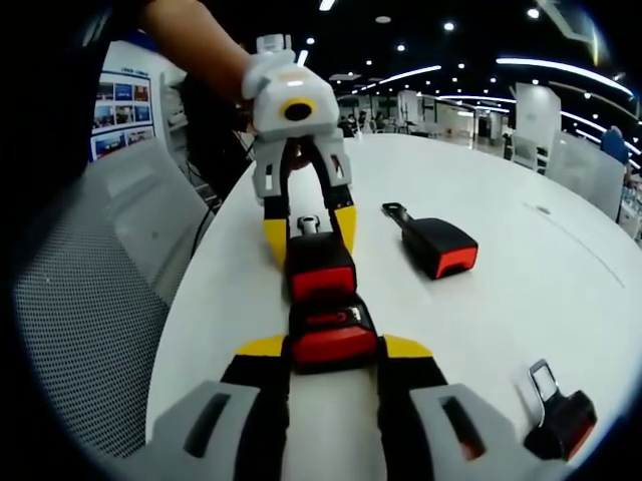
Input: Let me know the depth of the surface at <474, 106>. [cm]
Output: around 379.0 centimeters
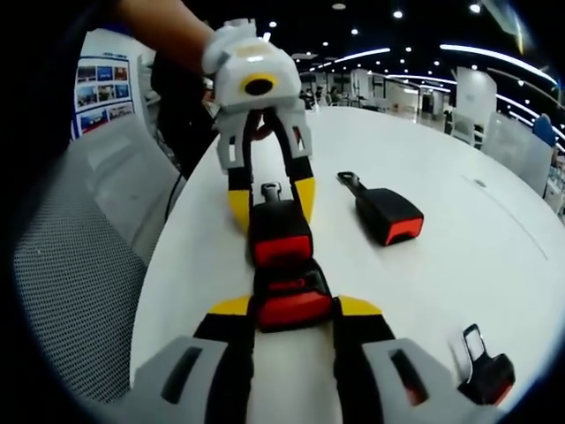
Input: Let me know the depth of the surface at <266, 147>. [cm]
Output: around 44.7 centimeters
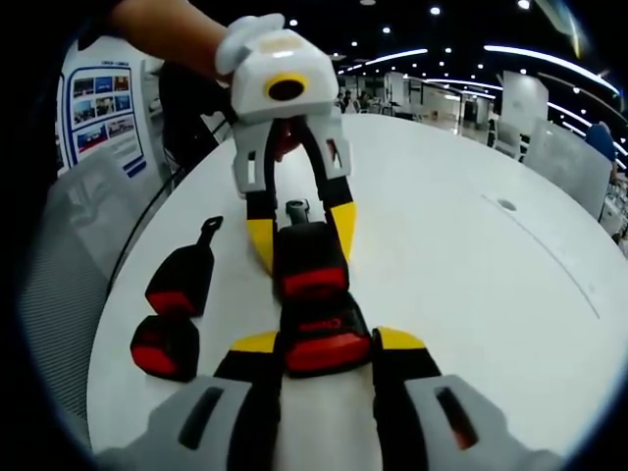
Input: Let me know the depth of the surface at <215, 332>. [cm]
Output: around 13.0 centimeters
